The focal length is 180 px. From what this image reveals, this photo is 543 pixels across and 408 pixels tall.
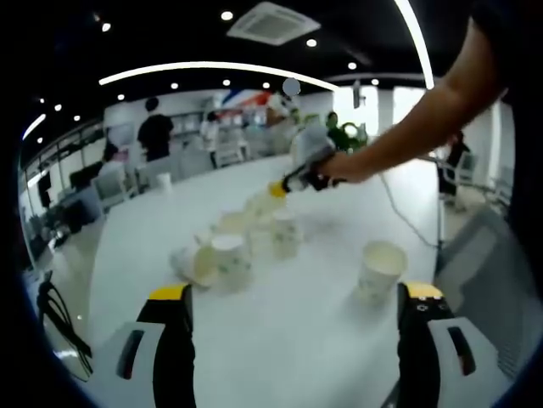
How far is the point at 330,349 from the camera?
18.1 cm

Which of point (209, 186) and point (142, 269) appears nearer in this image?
point (142, 269)

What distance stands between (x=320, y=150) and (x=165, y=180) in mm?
959

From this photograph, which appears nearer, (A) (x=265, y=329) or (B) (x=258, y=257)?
(A) (x=265, y=329)

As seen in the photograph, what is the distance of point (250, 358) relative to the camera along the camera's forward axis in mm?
172

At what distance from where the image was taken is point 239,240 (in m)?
0.28

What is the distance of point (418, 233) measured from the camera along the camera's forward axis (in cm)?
40.4

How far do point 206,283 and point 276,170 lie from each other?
868 mm

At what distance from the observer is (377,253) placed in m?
0.25

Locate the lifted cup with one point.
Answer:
[261, 202]

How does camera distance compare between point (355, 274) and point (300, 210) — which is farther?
point (300, 210)

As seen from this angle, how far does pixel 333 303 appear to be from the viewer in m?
0.25

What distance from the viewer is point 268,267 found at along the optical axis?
337mm

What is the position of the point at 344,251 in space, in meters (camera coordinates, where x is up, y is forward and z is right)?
(-0.090, 0.372, 0.124)

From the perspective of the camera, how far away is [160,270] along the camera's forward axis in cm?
30.9

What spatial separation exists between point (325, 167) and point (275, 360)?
1.112 ft

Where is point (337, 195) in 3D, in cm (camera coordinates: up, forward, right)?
(5.3, 66.5, 18.7)

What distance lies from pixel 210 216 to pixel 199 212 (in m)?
0.06
